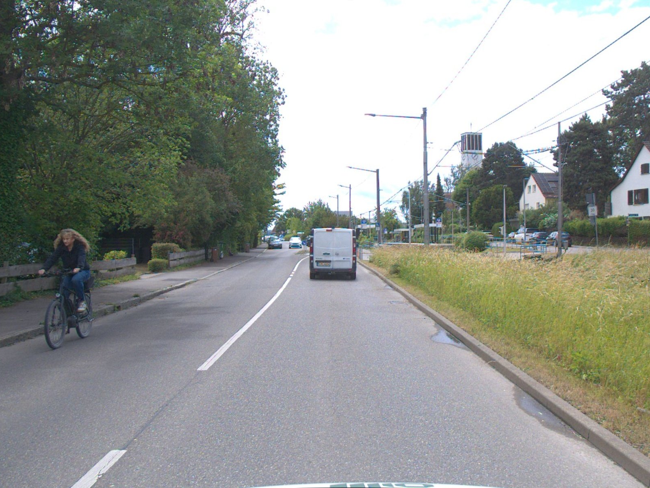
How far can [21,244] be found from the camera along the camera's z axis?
16213 mm

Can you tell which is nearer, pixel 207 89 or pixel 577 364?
pixel 577 364

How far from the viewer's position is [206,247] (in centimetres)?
4482

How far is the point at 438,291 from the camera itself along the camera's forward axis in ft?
55.0

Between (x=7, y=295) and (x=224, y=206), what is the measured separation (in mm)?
22977

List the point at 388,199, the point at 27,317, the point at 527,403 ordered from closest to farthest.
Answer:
the point at 527,403, the point at 27,317, the point at 388,199

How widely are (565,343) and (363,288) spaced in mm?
12833

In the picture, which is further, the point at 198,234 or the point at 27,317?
the point at 198,234

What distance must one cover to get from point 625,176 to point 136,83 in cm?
6432

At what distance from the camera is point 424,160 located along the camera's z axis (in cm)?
4025

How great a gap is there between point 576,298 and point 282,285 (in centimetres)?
1312

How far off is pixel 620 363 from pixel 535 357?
4.86 ft

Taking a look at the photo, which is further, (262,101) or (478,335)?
(262,101)

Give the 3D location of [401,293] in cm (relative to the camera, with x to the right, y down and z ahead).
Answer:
(221, 136, 1874)

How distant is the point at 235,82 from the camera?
17.5 metres

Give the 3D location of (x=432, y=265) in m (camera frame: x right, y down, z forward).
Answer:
(3.33, 0.63, 20.26)

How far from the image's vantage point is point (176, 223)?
121ft

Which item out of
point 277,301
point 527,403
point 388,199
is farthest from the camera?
point 388,199

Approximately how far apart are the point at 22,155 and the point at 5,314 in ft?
15.1

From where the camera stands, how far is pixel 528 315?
379 inches

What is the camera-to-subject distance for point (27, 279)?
62.8 ft

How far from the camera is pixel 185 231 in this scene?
117 feet

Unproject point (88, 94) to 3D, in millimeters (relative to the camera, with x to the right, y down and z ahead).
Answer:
(-7400, -4438, 20756)
